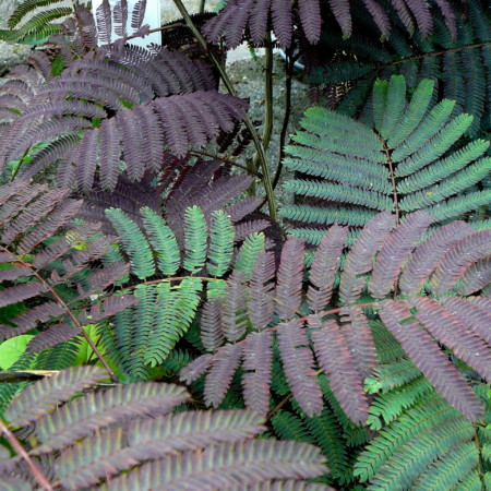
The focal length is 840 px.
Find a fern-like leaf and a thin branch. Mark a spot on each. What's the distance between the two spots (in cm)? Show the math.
Fern-like leaf: pixel (51, 393), depth: about 48.5 cm
Thin branch: pixel (287, 111), depth: about 97.6 cm
Difference in the image plane: about 29.0 cm
Depth difference = 97.6 - 48.5 = 49.1 cm
Total distance = sqrt(difference in the image plane^2 + depth difference^2) = sqrt(29.0^2 + 49.1^2) = 57.0 cm
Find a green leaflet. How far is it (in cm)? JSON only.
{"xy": [133, 243], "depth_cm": 68.4}
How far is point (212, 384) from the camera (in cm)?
57.1
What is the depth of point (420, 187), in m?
0.765
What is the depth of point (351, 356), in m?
0.573
